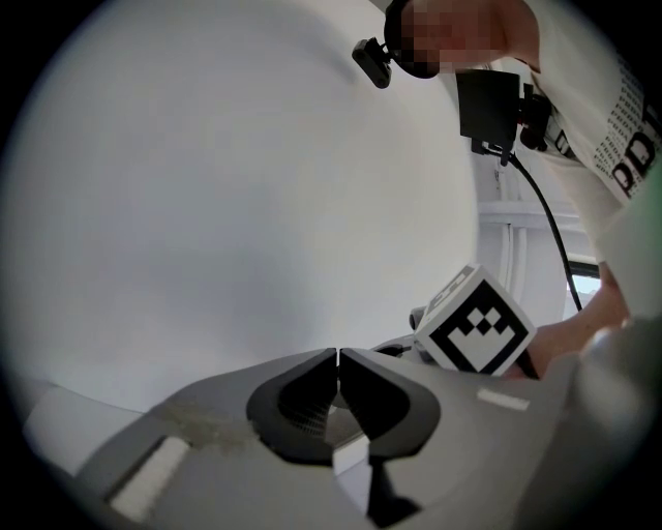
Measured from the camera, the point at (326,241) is 233 mm away.
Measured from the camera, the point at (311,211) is 213 mm away.
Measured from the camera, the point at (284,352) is 210 mm away.
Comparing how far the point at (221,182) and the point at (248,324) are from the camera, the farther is the point at (248,324).
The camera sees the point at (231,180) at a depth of 148 mm.
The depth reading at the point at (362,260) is 282 mm.
